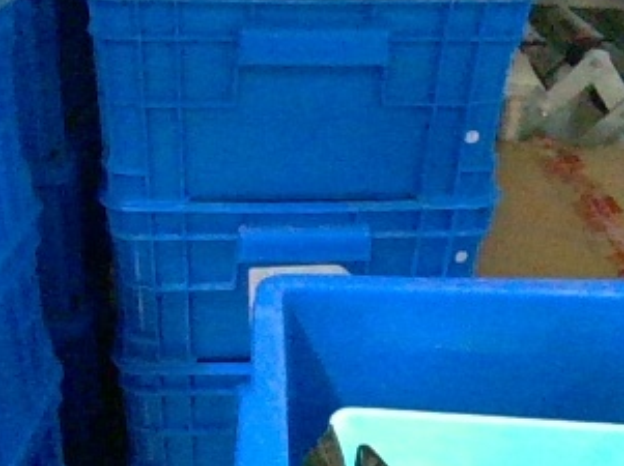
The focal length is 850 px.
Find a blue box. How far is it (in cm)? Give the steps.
Location: (235, 98)
Endpoints: (96, 55), (513, 55)
Span in pixels = 513 - 96 = 417 px
Actual span ≈ 29.6 cm
Depth = focal length × actual span / span in pixels = 850 × 29.6 / 417 = 60.3 cm
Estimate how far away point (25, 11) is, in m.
0.60
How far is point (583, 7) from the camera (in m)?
1.17
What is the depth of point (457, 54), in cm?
60.2
